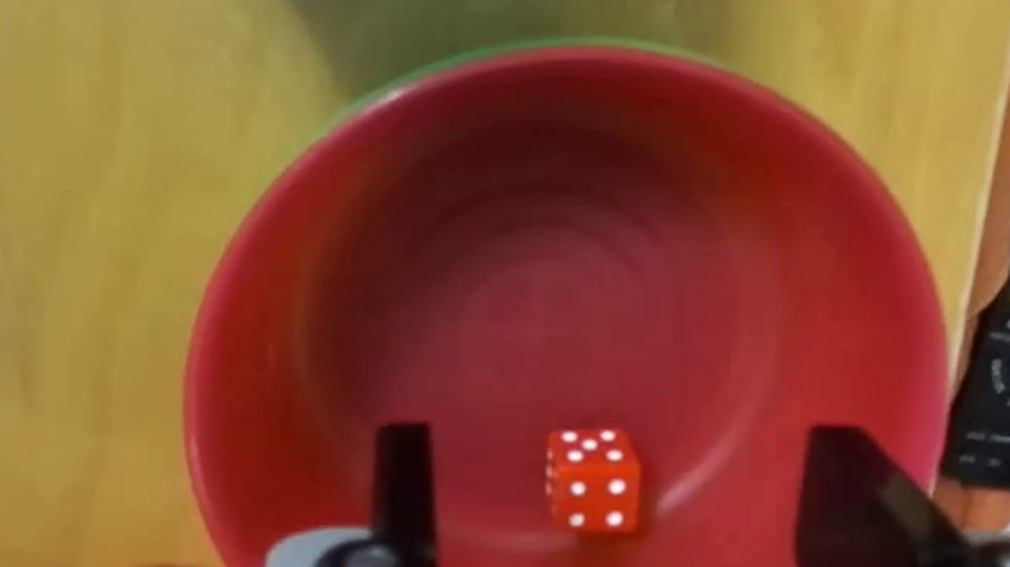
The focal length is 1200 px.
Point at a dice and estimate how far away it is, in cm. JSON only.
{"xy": [590, 461], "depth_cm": 22.5}
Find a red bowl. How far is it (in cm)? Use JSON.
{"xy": [576, 244], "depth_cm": 22.3}
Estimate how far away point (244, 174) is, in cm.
22.7
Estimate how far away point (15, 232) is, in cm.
23.1
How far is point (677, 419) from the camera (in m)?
0.236
